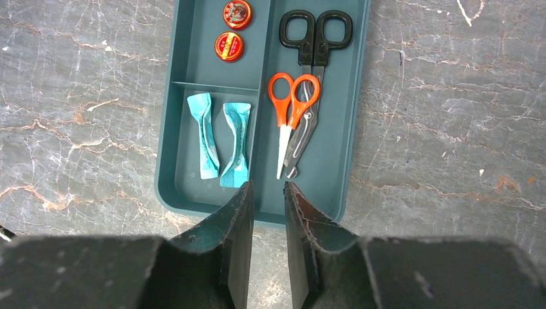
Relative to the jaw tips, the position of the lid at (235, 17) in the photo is higher.
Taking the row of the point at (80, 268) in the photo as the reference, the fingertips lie above it.
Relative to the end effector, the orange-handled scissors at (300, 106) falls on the right.
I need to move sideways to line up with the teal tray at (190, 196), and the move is 7 cm to the left.
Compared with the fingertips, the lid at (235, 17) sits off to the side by 3 cm to the left.
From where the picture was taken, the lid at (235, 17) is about 24 cm away.
